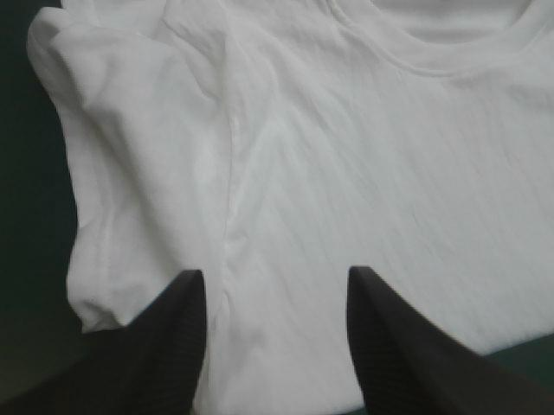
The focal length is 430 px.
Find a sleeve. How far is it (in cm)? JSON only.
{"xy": [139, 99], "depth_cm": 21.6}
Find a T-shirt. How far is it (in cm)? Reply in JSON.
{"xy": [270, 146], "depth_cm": 26.5}
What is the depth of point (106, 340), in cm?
22.4
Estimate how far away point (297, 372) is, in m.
0.234
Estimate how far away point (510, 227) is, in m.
0.274
